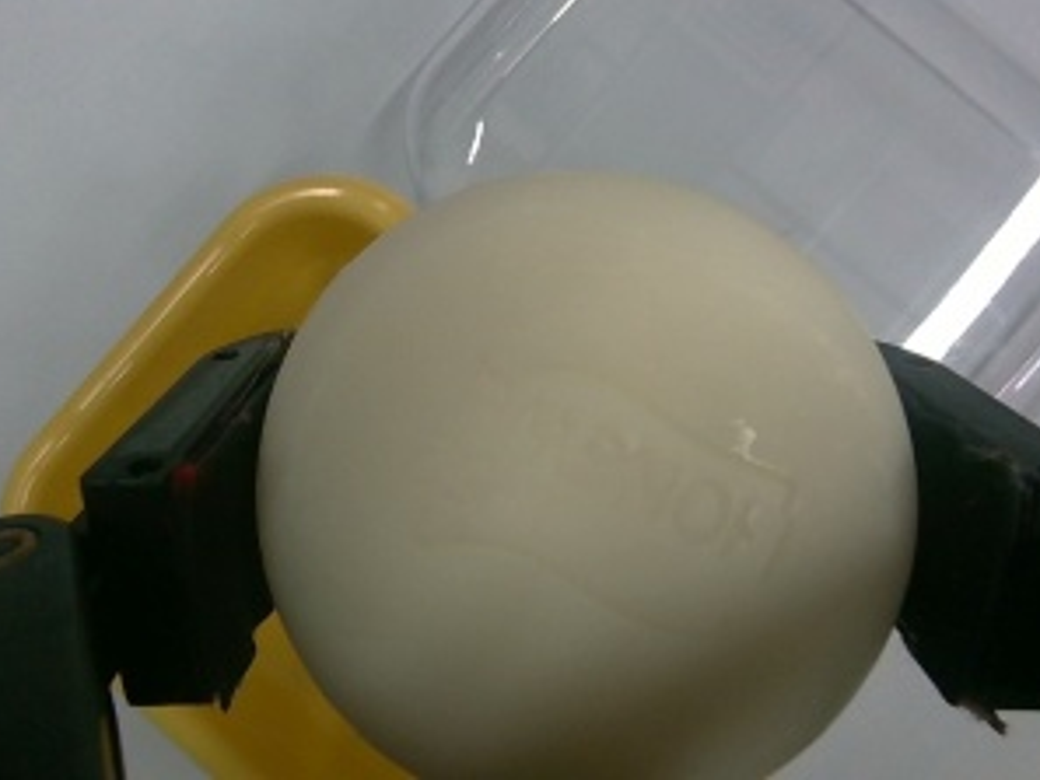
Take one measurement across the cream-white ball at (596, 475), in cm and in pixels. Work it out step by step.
Actual span: about 6.5 cm
Edge pixels: (260, 475), (912, 475)
Apparent span = 912 - 260 = 652 px
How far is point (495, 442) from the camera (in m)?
0.07
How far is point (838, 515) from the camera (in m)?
0.07
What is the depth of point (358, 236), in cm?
13.3
